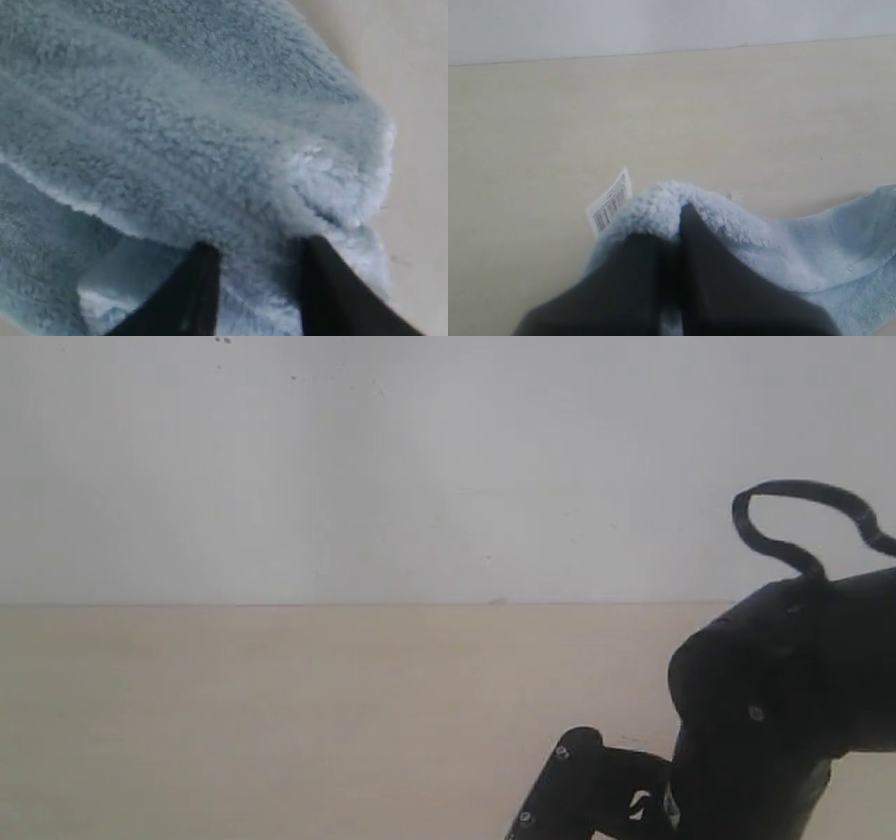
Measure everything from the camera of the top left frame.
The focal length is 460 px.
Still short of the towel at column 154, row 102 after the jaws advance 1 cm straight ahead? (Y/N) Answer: Y
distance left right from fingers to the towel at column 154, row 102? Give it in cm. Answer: I'd say 3.0 cm to the left.
